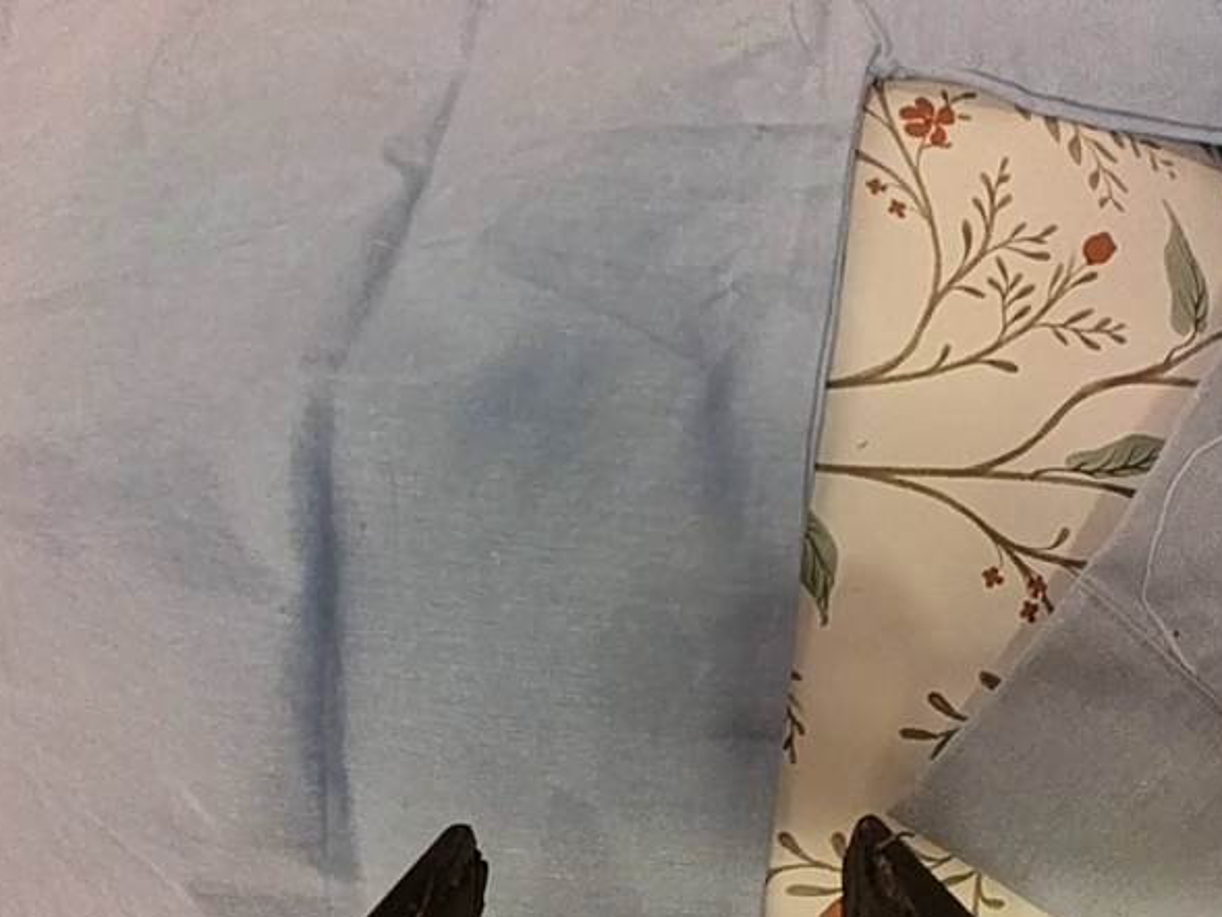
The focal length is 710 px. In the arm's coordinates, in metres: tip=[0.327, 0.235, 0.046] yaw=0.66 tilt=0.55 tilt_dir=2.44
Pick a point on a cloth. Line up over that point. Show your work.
Cloth: at (407, 320)
Spot straight below the gripper: (687, 782)
Error right in the image ~ -0.058 m
Error up in the image ~ 0.096 m
Image right, in the arm's axes = (cos(yaw), sin(yaw)) = (cos(0.66), sin(0.66)) = (0.790, 0.613)
Image up, in the arm's axes = (-sin(yaw), cos(yaw)) = (-0.613, 0.790)
Move = error right * image right + error up * image up = -0.058 * (0.790, 0.613) + 0.096 * (-0.613, 0.790) = (-0.105, 0.040) m
New position = tip + move = (0.327, 0.235) + (-0.105, 0.040) = (0.222, 0.275) m
Distance to move = sqrt((-0.105)**2 + 0.040**2) = 0.112 m
Lined up before the move (within 0.02 m)? 0.112 >= 0.02, so no
